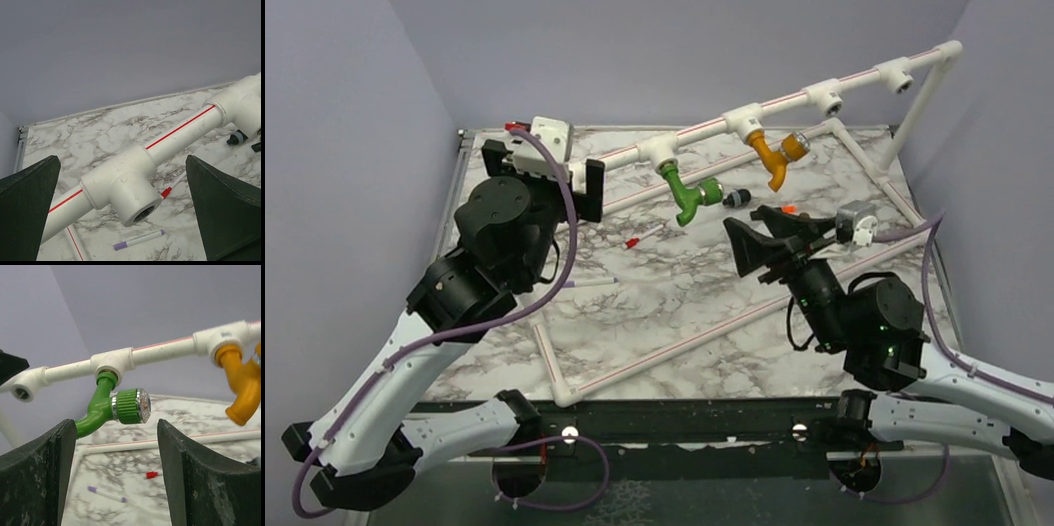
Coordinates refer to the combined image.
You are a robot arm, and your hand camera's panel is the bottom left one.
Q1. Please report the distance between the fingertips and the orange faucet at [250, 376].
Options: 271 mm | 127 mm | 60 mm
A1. 127 mm

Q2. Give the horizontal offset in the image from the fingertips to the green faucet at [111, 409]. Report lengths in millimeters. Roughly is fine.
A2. 7 mm left

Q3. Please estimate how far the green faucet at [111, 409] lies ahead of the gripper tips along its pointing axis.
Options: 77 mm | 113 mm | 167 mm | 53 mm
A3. 53 mm

